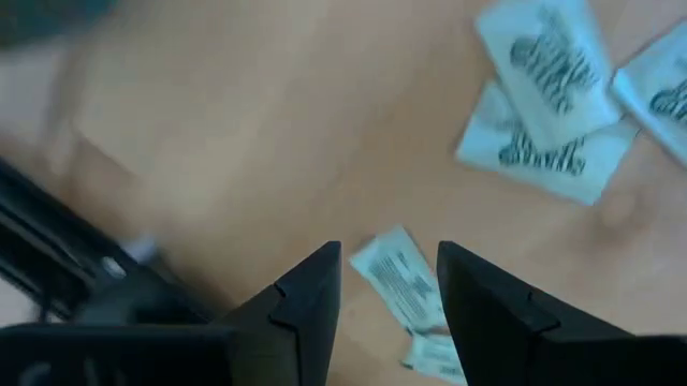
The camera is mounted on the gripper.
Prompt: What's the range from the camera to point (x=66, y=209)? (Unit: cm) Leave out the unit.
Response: 20.7

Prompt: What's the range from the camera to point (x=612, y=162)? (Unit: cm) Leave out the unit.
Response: 14.0

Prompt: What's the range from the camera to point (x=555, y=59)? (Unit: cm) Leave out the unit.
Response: 13.0

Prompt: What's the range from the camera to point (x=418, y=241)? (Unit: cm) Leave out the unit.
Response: 17.2

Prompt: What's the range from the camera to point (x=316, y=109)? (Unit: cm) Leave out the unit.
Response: 15.9

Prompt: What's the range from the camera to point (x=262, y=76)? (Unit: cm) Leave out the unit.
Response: 15.8

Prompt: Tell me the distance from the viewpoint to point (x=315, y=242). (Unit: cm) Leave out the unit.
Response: 18.4

